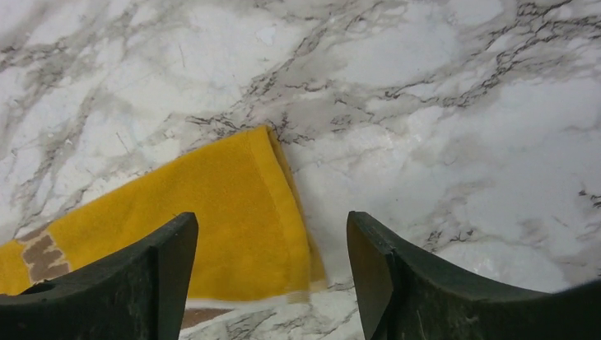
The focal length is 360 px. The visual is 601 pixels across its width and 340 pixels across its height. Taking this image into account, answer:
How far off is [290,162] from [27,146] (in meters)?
0.234

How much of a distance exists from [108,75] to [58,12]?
0.079 meters

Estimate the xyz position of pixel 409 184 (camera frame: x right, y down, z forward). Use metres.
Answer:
(0.070, 0.010, 0.232)

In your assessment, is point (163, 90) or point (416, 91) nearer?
point (416, 91)

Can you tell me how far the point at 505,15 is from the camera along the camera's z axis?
22.6 centimetres

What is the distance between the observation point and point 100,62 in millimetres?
287

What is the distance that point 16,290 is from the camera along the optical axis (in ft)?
0.930

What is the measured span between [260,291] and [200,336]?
0.059 m

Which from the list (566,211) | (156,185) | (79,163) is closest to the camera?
(566,211)

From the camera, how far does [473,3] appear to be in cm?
23.1

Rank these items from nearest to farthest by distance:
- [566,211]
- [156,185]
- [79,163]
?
1. [566,211]
2. [156,185]
3. [79,163]

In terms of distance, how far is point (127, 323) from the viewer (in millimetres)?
81

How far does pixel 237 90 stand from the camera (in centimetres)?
26.1

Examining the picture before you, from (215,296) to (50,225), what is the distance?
5.94 inches

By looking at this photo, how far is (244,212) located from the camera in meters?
0.249

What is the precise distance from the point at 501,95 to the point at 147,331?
229 mm

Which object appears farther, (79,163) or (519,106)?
(79,163)

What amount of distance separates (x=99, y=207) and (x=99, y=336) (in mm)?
235

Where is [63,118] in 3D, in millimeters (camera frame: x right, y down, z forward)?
(-199, -44, 292)

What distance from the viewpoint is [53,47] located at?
0.298 meters

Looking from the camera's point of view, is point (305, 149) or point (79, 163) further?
point (79, 163)

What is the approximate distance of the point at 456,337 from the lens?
2.31 inches

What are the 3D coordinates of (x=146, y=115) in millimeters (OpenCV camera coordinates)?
(-120, -42, 275)
